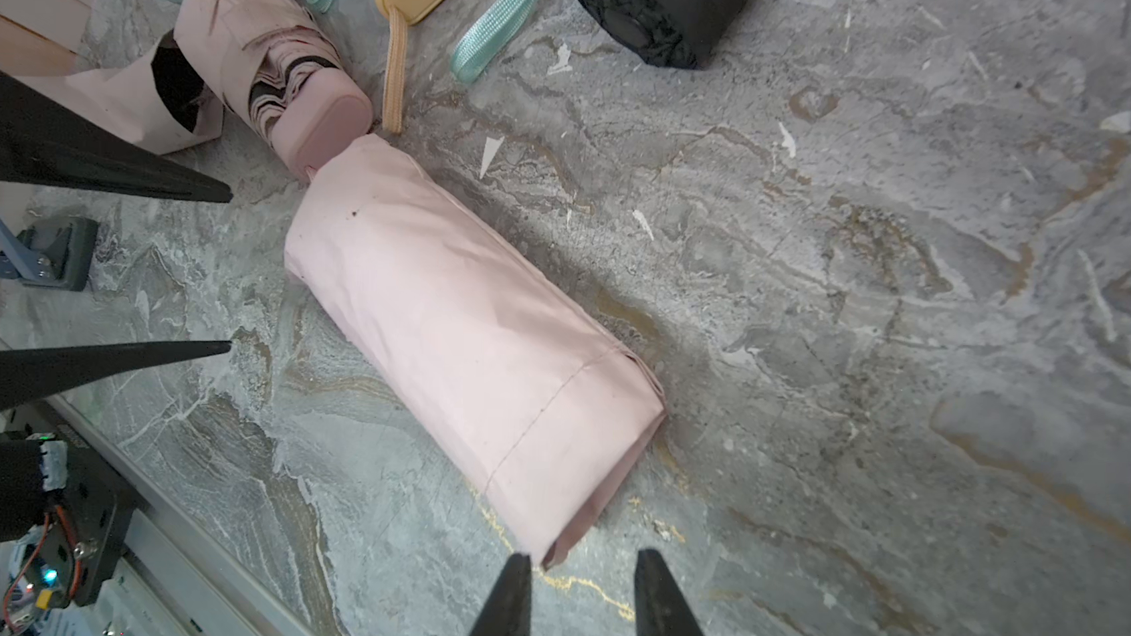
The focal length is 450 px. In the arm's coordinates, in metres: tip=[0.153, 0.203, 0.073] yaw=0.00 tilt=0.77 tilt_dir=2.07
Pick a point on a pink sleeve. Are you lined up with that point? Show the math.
Pink sleeve: at (471, 350)
Where the gripper would land if lowered vertically: (671, 519)
Gap right in the image: about -0.052 m
Gap up in the image: about 0.051 m
Image right, in the arm's axes = (cos(yaw), sin(yaw)) = (cos(0.00), sin(0.00)) = (1.000, 0.000)
Image up, in the arm's axes = (-sin(yaw), cos(yaw)) = (0.000, 1.000)
Move = gap right * image right + gap up * image up = -0.052 * (1.000, 0.000) + 0.051 * (0.000, 1.000) = (-0.052, 0.051) m
Goal = tip + move = (0.153, 0.203) + (-0.052, 0.051) = (0.101, 0.254) m
Distance to move = sqrt((-0.052)^2 + 0.051^2) = 0.073 m
Lined up (within 0.02 m)? 0.073 >= 0.02, so no
